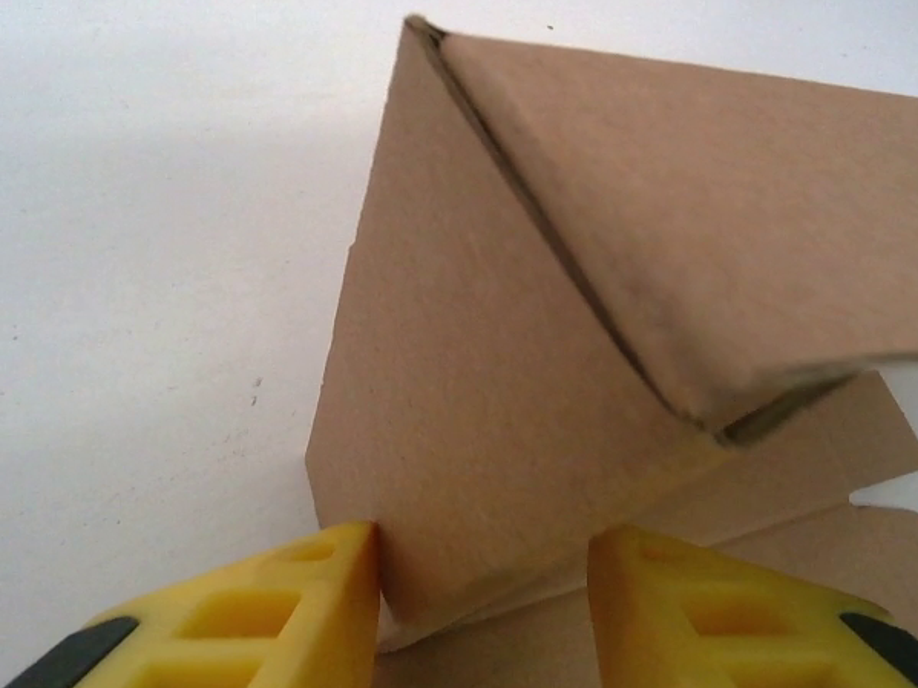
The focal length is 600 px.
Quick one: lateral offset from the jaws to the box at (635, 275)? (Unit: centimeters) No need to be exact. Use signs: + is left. -1
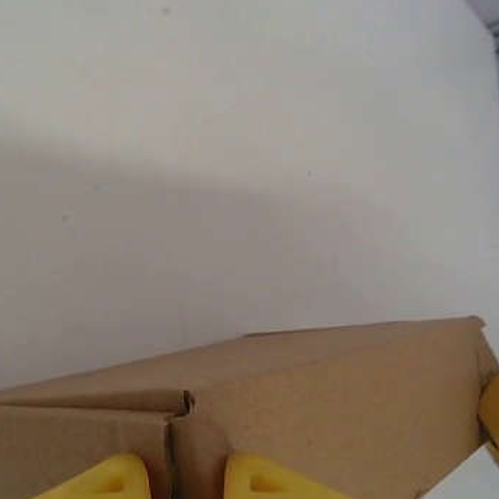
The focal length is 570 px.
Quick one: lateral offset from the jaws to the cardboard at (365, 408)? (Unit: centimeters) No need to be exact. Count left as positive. -4
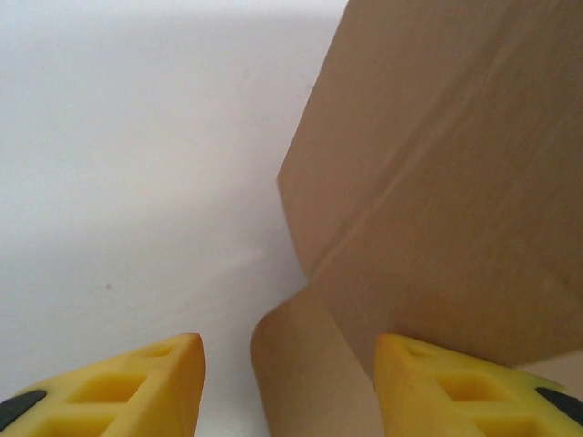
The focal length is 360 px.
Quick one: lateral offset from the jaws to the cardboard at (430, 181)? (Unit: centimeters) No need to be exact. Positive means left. -3
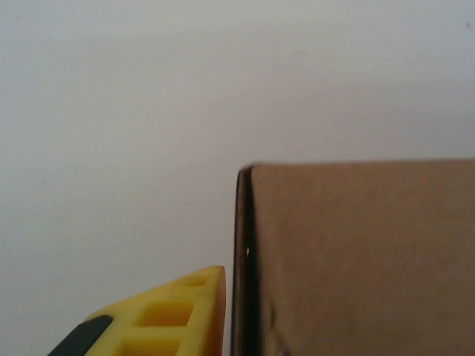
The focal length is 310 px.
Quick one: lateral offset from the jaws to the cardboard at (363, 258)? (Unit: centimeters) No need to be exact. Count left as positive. -4
